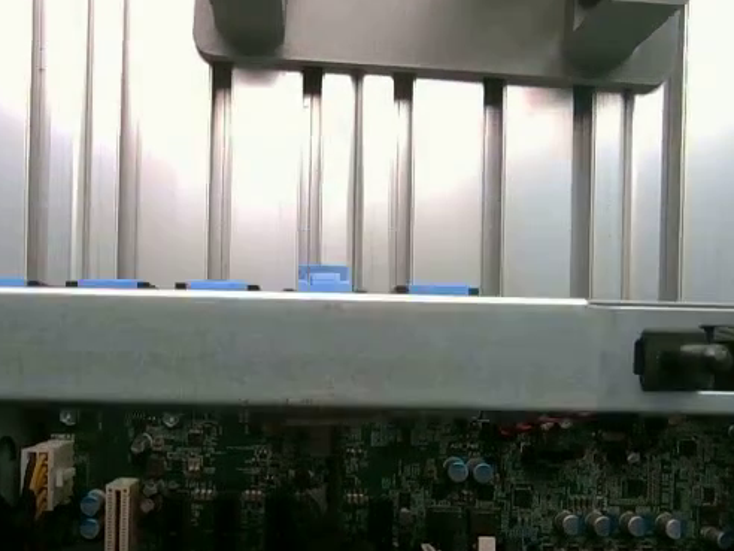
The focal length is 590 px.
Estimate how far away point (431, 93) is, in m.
0.26
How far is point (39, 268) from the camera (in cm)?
25.5
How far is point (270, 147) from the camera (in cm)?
25.6
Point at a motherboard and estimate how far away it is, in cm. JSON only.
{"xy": [587, 518], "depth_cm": 23.6}
